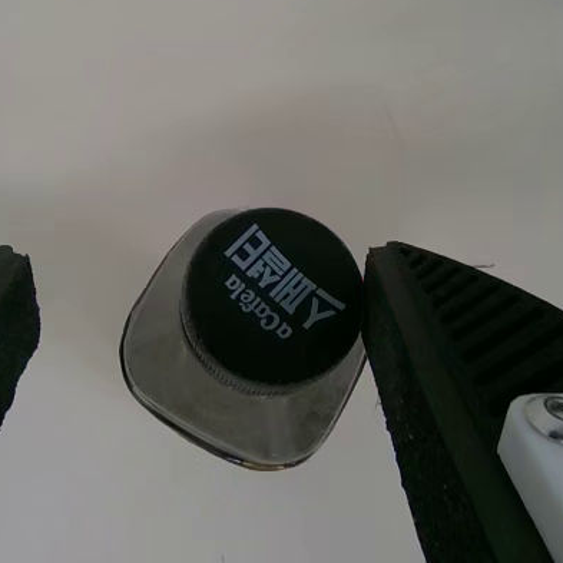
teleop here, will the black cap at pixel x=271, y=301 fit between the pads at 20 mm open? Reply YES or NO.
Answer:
NO
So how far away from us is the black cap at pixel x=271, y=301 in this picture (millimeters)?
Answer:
about 111 mm
